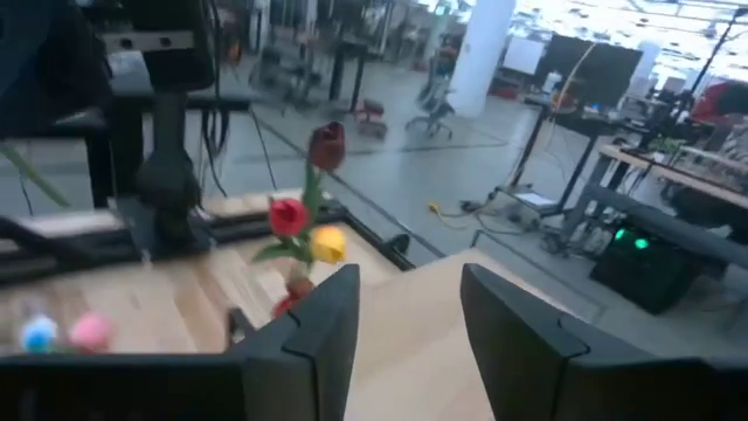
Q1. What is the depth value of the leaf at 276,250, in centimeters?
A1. 38.2 cm.

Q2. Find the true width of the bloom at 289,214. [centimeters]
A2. 3.3 cm.

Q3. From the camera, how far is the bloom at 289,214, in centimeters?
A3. 31.9 cm.

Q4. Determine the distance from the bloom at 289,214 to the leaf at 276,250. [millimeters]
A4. 78 mm.

